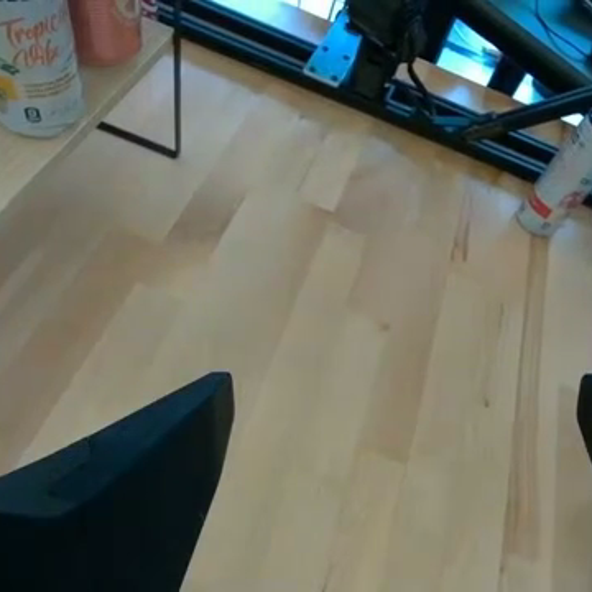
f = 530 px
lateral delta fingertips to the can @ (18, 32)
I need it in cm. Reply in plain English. From here, 19.7 cm to the left.
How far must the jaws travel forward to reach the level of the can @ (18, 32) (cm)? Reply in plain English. Close to 22.8 cm.
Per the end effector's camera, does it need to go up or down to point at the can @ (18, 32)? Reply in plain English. Should be up.
